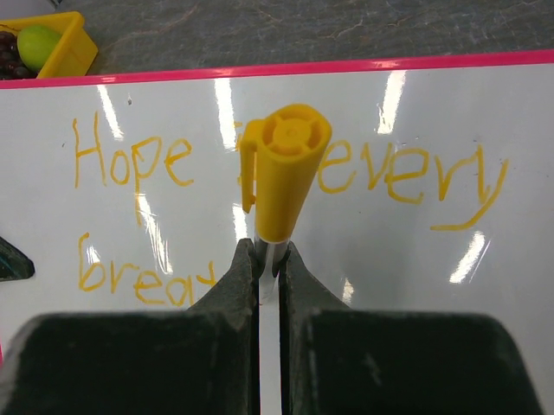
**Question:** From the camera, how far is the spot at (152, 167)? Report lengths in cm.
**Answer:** 21.4

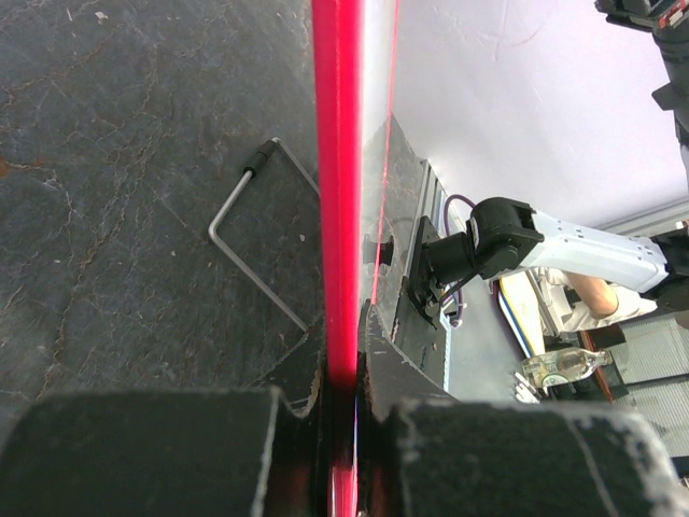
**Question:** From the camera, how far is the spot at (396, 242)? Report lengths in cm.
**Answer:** 54.8

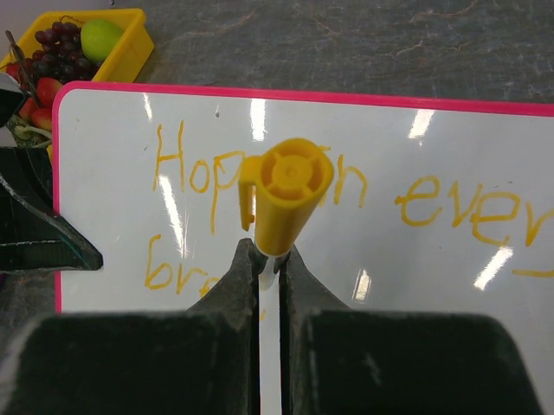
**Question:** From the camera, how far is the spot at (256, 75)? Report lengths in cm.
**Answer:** 49.6

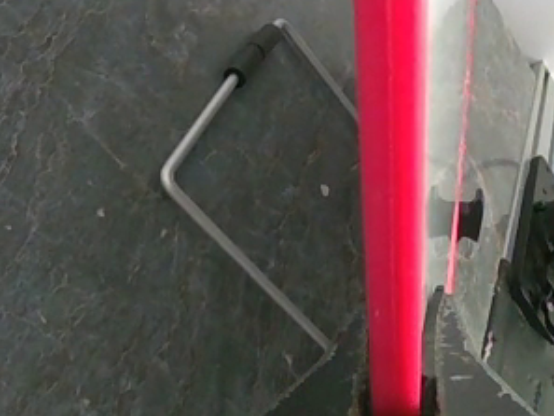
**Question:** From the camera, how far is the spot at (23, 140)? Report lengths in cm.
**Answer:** 25.0

